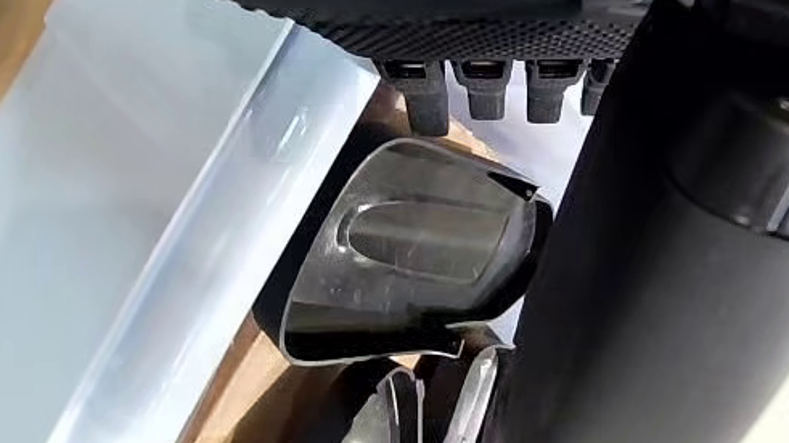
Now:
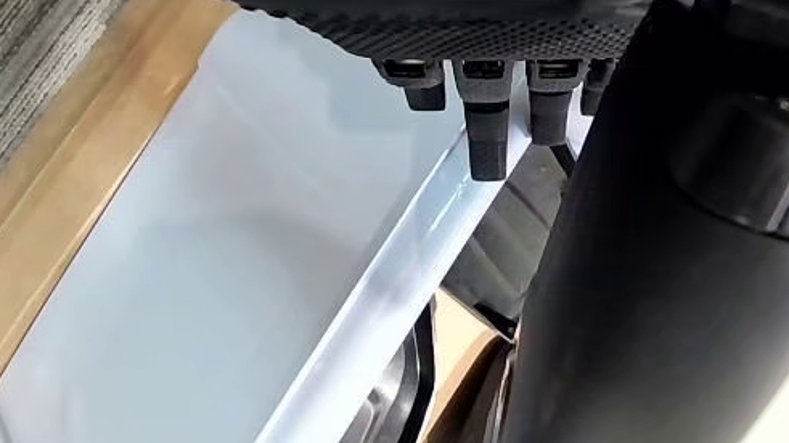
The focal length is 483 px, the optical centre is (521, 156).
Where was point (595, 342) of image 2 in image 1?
on the gripper
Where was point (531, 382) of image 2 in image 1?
on the gripper
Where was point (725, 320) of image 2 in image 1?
on the gripper
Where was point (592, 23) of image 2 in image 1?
on the gripper
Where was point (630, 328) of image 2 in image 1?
on the gripper
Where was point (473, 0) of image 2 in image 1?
on the gripper
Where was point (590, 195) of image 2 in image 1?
on the gripper
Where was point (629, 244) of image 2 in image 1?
on the gripper
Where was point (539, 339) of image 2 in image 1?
on the gripper
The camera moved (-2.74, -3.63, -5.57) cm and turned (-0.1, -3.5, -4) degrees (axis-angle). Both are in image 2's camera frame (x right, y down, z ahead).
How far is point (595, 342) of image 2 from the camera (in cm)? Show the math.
Same point in image 1: it moves with the camera, so can't triangulate
Depth ≈ 6.8 cm
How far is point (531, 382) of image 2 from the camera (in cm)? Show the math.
Same point in image 1: it moves with the camera, so can't triangulate
Depth ≈ 7.9 cm
